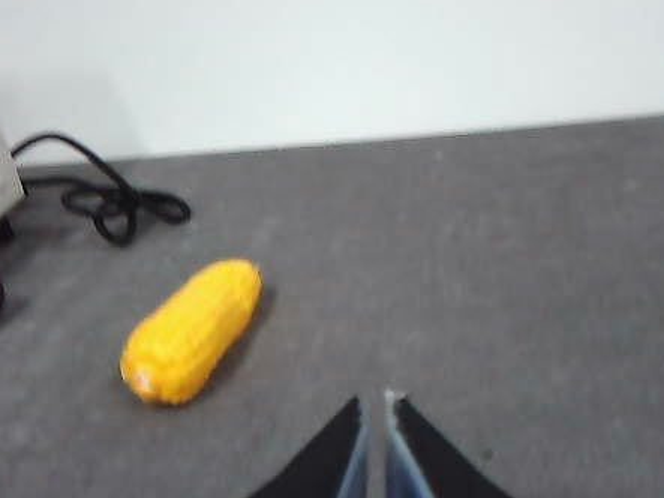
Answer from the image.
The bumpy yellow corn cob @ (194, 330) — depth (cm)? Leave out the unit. 37.5
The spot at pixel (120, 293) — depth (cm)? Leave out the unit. 50.6
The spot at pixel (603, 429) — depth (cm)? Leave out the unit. 31.4
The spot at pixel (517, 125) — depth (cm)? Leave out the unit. 77.4
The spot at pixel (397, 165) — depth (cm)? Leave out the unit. 69.3
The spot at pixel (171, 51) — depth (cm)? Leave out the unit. 76.0
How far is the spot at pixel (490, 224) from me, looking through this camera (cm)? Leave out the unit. 53.8
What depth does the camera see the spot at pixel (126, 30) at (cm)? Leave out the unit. 75.2
